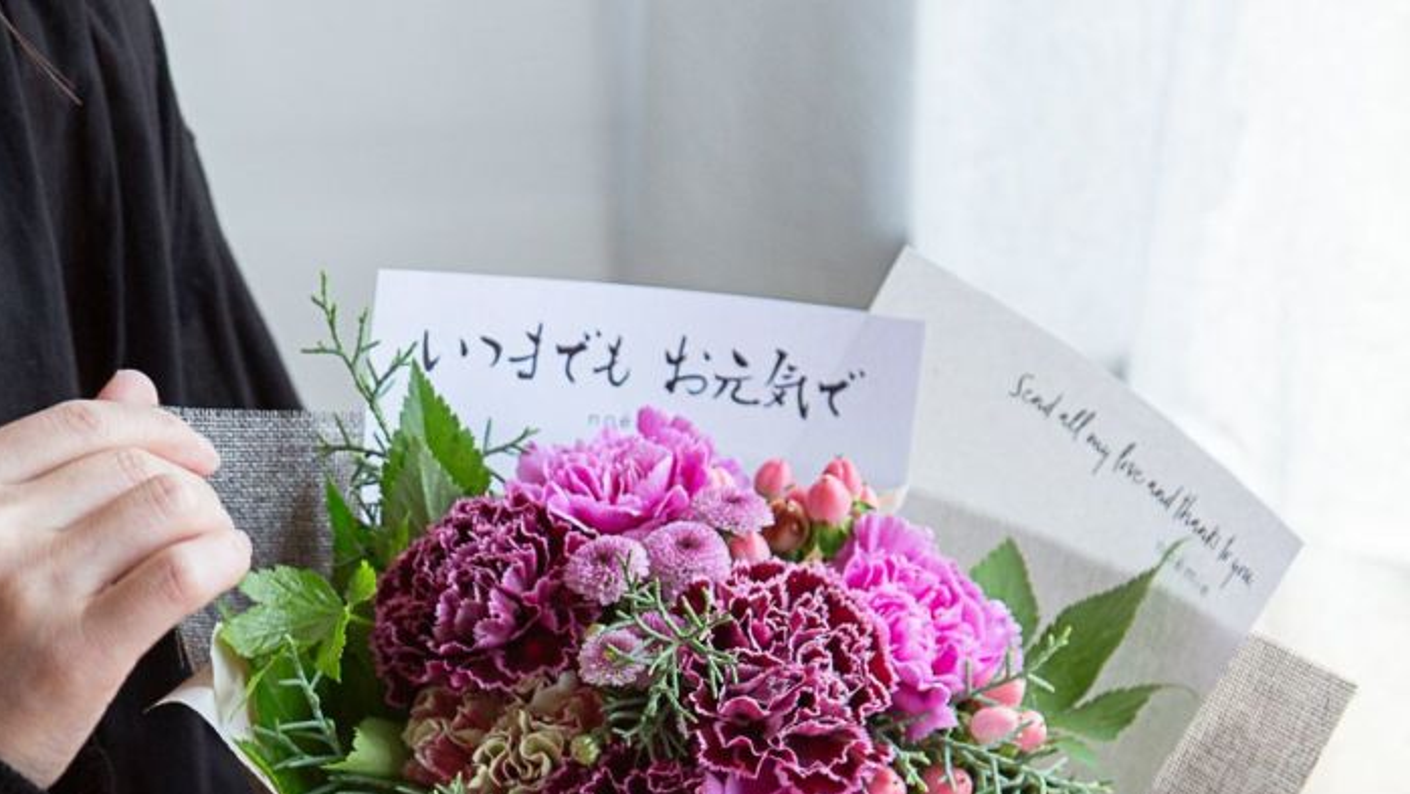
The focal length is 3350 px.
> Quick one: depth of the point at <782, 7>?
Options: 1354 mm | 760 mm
1354 mm
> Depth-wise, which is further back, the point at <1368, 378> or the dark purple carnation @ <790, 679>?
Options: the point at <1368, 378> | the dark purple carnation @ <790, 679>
the point at <1368, 378>
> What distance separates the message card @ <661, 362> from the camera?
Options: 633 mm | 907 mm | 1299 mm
907 mm
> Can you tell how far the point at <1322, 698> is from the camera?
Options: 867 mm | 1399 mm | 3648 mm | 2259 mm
867 mm
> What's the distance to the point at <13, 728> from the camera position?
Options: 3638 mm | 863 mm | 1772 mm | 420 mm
863 mm
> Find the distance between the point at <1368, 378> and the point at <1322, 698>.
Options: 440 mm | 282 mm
282 mm
